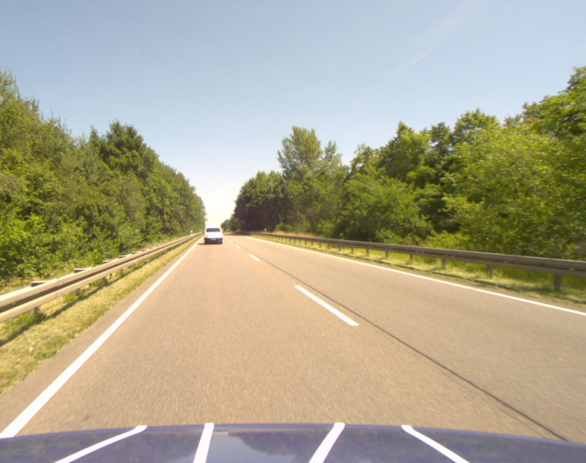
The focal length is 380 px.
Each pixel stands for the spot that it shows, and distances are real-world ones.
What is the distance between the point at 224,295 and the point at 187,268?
6.40 m

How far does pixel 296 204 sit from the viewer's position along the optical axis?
7157cm

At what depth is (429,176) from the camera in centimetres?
3225

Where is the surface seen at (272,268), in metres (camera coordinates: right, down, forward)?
(-0.92, 1.46, 15.19)

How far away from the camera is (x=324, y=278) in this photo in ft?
40.9

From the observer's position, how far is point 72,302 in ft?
23.9

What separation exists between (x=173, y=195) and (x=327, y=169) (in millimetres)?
40547

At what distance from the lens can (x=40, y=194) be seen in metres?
14.4

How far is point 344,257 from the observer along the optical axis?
20.1 m

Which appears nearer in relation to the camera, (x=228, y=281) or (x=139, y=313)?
(x=139, y=313)

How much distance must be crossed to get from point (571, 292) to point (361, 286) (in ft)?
16.4

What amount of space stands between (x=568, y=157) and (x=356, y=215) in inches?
599

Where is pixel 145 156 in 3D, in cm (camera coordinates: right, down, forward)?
(-1329, -667, 3242)

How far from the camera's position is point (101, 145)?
3148 cm

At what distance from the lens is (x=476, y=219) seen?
62.3ft

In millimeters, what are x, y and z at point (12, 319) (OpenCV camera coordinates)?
(-3562, 1133, 4260)

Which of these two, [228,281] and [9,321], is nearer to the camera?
[9,321]

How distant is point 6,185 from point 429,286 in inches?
536

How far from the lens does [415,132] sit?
3553 centimetres

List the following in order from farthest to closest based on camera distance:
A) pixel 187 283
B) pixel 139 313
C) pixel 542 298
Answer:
pixel 187 283, pixel 542 298, pixel 139 313

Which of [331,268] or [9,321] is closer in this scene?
[9,321]

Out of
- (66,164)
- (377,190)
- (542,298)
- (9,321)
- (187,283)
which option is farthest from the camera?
(377,190)

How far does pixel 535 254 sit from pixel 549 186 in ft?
7.91
